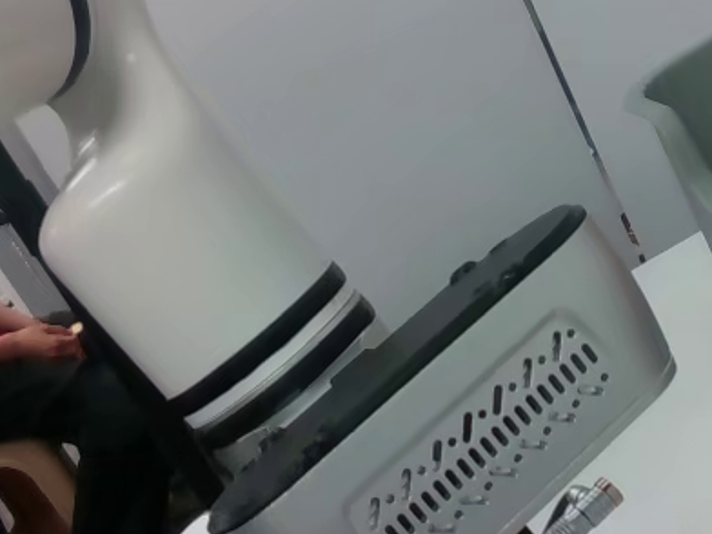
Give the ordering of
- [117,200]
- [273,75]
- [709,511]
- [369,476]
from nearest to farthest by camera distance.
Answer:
[369,476]
[117,200]
[709,511]
[273,75]

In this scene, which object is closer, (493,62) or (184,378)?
(184,378)

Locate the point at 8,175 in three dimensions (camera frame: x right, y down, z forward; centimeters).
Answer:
(-37.1, -9.8, 122.9)

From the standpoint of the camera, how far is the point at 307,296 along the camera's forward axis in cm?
31.1

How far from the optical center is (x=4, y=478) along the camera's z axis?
2526mm

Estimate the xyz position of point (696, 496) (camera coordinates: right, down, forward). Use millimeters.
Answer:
(168, 114, 532)

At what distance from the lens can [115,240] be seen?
0.300 m

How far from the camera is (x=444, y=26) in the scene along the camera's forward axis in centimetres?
86.2

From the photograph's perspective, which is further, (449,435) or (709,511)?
(709,511)

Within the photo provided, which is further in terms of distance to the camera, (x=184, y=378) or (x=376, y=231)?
(x=376, y=231)

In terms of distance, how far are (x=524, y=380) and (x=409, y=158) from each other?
2.078ft

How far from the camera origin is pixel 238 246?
30.7 cm

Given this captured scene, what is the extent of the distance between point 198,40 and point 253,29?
0.135 feet

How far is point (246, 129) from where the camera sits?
0.861 meters

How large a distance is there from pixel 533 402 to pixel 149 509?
230.6cm

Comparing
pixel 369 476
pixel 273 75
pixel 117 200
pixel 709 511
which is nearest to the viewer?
pixel 369 476

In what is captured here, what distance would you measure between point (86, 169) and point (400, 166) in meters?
0.590

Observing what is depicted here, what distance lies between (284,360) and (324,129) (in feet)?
1.909

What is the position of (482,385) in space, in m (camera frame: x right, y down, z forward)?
(0.030, 0.028, 0.260)

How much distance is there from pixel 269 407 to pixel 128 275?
2.05 inches

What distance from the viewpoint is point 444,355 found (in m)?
0.257

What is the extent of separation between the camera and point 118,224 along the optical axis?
30.0 cm

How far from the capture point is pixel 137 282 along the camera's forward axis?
11.90 inches
